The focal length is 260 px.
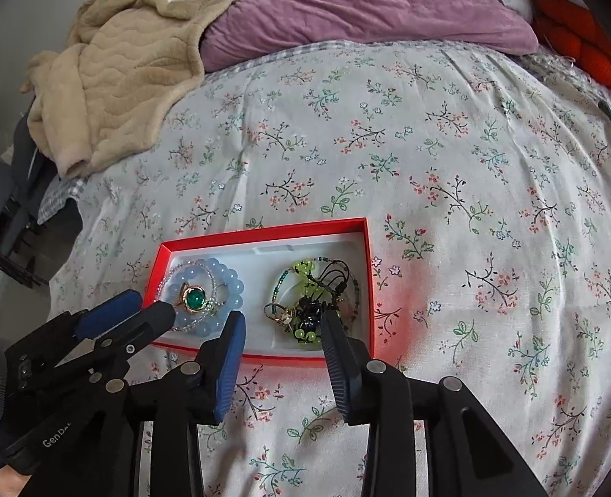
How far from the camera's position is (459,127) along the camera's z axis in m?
0.245

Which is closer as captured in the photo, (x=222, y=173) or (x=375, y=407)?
(x=375, y=407)

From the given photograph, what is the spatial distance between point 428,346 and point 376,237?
0.106 metres

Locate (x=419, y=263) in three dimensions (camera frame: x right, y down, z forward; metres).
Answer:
(0.095, 0.012, 0.201)

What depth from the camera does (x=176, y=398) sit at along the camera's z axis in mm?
59

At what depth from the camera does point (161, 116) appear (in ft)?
1.296

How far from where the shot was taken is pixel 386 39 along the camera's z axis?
1.249 ft

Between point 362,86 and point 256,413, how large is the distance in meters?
0.381

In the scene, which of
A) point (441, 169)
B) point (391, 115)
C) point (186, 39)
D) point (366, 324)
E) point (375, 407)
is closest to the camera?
point (375, 407)

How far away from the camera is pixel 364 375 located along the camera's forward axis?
73 mm

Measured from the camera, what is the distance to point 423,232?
21.2 cm

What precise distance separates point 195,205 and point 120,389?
0.273 metres

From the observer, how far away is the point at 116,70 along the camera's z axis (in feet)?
1.488

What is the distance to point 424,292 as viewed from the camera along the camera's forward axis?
18.6cm

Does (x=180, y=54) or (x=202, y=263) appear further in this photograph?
(x=180, y=54)

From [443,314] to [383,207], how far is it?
0.113m

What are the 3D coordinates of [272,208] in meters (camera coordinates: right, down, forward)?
(-0.035, -0.042, 0.270)

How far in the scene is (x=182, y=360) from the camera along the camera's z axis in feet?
0.692

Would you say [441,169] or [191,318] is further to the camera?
[441,169]

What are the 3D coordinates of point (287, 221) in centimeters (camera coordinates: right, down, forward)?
(-1.8, -2.7, 25.8)

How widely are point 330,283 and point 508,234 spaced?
174 mm

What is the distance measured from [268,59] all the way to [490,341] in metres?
0.538

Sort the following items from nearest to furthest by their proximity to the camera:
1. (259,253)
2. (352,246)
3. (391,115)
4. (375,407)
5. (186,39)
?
(375,407) → (352,246) → (259,253) → (391,115) → (186,39)
